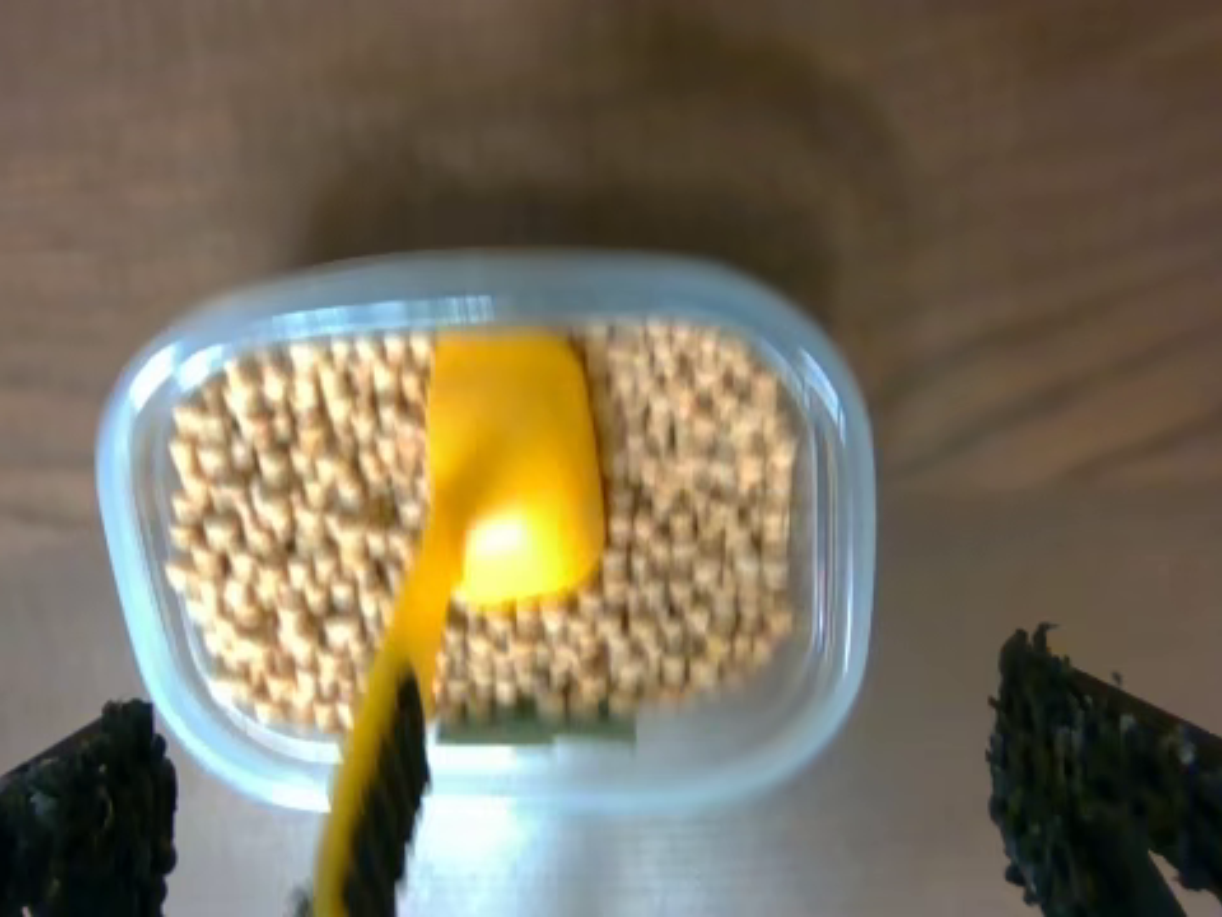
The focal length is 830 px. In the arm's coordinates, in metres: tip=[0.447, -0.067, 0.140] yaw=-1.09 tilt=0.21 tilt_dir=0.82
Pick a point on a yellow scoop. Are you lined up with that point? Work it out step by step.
Yellow scoop: pixel (510, 548)
Spot straight below the gripper: (579, 533)
Offset right in the image: about -0.014 m
Offset up in the image: about -0.002 m
Image right, in the arm's axes = (cos(yaw), sin(yaw)) = (cos(-1.09), sin(-1.09)) = (0.462, -0.887)
Image up, in the arm's axes = (-sin(yaw), cos(yaw)) = (0.887, 0.462)
Move = offset right * image right + offset up * image up = -0.014 * (0.462, -0.887) + (-0.002) * (0.887, 0.462) = (-0.008, 0.011) m
Target = tip + move = (0.447, -0.067) + (-0.008, 0.011) = (0.439, -0.056) m
Length of the move = sqrt((-0.008)^2 + 0.011^2) = 0.014 m
Lined up (within 0.02 m)? 0.014 < 0.02, so yes
